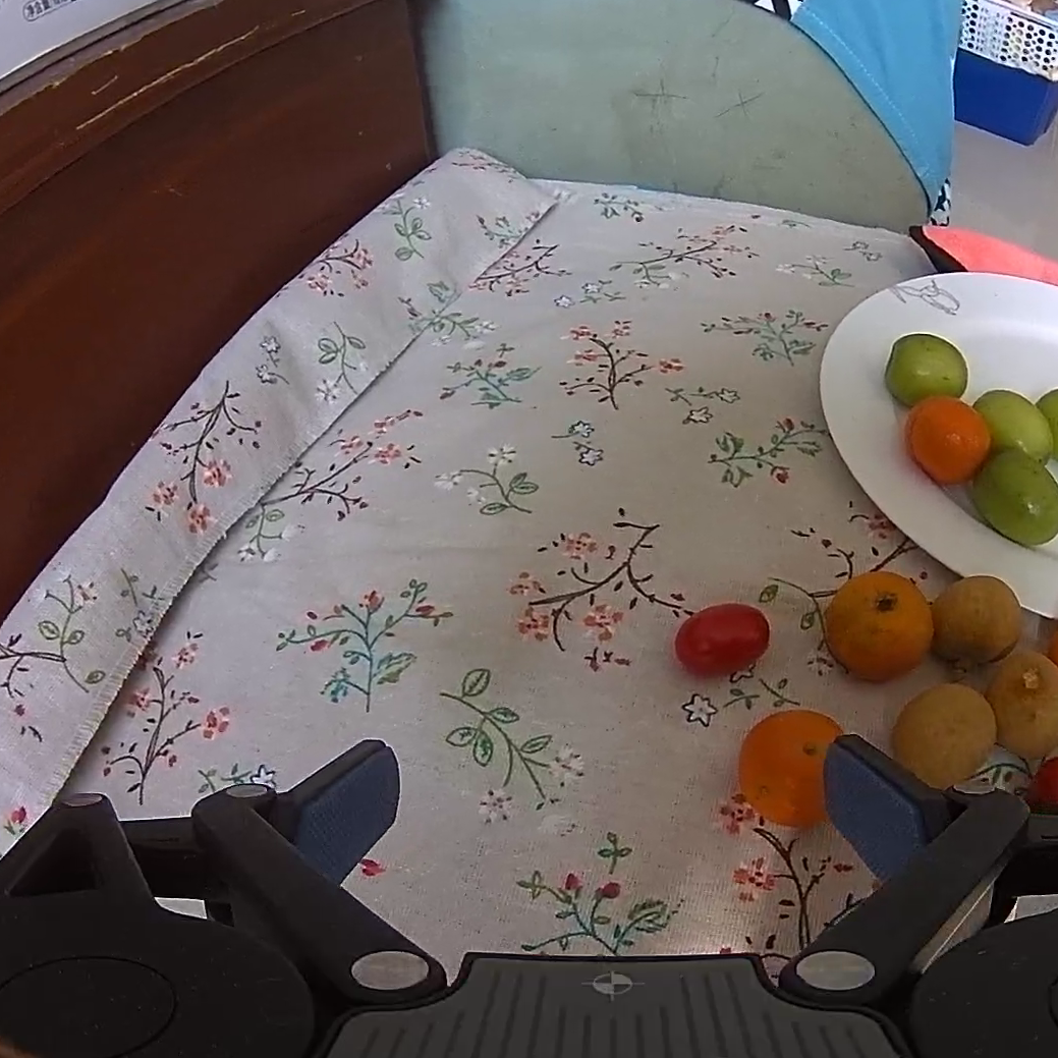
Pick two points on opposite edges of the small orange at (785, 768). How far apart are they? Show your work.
Real span ≈ 2.9 cm
Opposite edges: (774, 823), (797, 709)
Span in pixels = √((797 − 774)² + (823 − 709)²) = 116 px
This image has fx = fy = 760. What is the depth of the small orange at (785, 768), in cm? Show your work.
Depth = focal length × real span / span in pixels = 760 × 2.9 / 116 = 19.0 cm
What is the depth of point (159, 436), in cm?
23.8
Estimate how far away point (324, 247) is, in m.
0.34
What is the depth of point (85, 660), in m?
0.20
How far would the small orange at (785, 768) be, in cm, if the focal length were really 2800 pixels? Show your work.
Depth = focal length × real span / span in pixels = 2800 × 2.9 / 116 = 70.0 cm
